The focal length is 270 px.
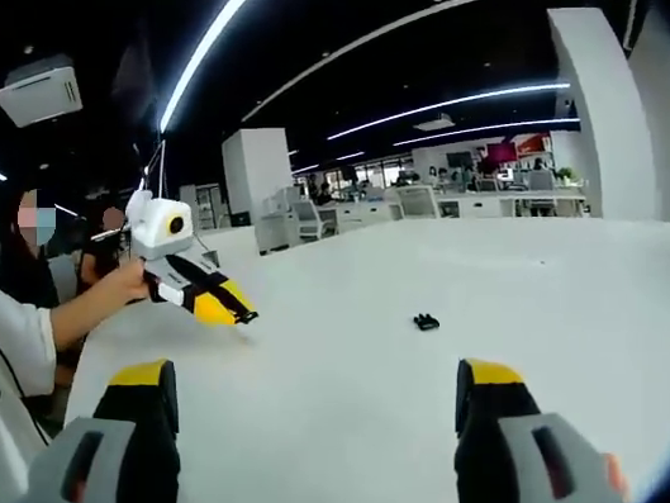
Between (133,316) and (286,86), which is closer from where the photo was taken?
(133,316)

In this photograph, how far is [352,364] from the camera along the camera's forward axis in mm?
215

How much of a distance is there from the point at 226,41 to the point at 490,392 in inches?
129.32

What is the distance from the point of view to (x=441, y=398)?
153 mm

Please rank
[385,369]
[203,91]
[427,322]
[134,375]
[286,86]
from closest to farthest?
[134,375] < [385,369] < [427,322] < [203,91] < [286,86]

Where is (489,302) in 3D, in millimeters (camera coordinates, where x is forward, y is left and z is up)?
(274, -182, -59)

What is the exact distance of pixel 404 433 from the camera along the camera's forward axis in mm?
130

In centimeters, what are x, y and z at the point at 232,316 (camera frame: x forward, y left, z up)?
(26.9, 11.0, -7.0)

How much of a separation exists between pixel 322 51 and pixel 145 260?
3357 millimetres

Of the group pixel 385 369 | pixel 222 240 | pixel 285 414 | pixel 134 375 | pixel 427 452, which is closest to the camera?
pixel 134 375

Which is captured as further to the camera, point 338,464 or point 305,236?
point 305,236

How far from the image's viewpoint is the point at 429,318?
259mm

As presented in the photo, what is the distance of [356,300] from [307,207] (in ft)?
11.221

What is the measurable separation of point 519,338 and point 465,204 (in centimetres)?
236.2

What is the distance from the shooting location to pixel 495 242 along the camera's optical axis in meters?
0.524

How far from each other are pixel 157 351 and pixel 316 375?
0.203 metres

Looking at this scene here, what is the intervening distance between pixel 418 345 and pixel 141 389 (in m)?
0.217

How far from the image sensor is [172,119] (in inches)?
139.34

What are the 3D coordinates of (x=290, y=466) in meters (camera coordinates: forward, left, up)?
(0.114, 0.023, -0.123)

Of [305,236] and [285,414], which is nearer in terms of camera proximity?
[285,414]

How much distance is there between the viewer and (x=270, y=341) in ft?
0.889

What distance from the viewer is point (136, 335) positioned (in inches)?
11.77

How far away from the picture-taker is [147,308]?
0.412 metres
